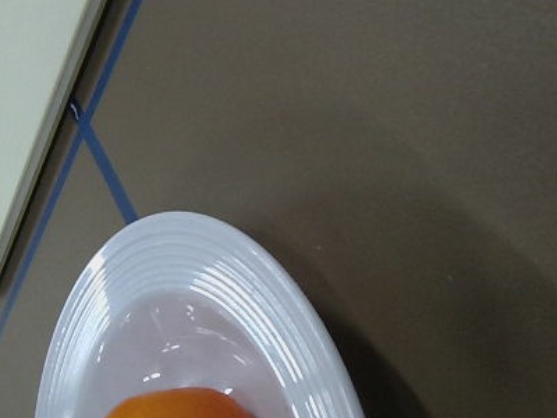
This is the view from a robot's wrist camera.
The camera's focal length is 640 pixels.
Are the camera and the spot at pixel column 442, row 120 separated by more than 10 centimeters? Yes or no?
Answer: Yes
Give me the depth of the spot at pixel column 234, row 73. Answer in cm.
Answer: Roughly 28 centimeters
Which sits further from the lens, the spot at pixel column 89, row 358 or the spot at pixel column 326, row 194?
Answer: The spot at pixel column 89, row 358
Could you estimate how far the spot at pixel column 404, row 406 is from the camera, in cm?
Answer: Roughly 19 centimeters
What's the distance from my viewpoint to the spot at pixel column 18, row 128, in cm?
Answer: Roughly 46 centimeters
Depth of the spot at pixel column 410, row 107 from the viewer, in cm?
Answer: Roughly 21 centimeters
